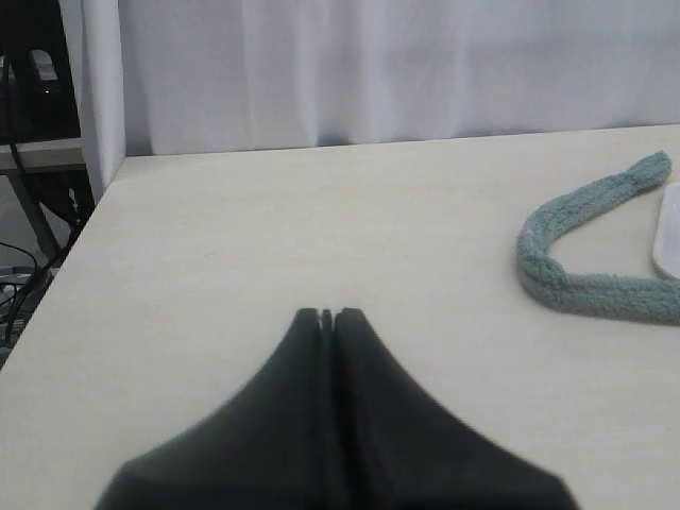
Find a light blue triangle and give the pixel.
not in this picture

